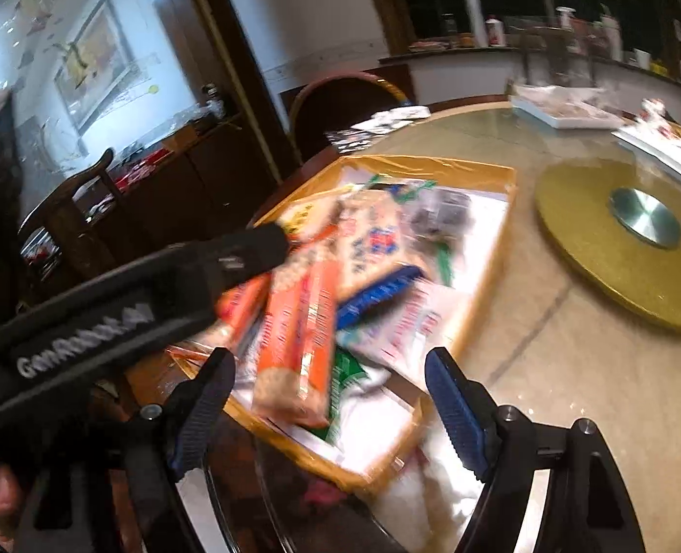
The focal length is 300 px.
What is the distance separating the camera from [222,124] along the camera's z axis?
1.14 meters

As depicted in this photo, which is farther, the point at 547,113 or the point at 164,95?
the point at 164,95

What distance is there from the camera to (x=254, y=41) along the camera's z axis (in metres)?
1.30

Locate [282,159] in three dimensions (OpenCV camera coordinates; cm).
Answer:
(-33.1, -67.6, 162.2)

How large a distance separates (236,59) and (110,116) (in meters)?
0.72

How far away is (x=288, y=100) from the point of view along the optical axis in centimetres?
155.6

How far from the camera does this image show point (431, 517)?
0.451ft

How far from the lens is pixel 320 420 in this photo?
0.14 metres

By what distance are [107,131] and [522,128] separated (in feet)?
4.40

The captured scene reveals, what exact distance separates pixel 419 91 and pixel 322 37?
59.5 cm

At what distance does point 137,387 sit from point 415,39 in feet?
6.16

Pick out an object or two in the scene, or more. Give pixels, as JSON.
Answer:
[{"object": "turntable", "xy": [625, 265]}, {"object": "tabletop", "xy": [576, 392]}]

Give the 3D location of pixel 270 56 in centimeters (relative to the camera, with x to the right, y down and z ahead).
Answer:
(-39.4, -127.6, 137.0)

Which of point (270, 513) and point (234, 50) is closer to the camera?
point (270, 513)

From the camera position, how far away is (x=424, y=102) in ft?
4.41

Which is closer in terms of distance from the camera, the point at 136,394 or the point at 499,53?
the point at 136,394

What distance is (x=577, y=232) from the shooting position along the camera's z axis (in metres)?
0.24

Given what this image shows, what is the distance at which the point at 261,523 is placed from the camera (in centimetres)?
15.2
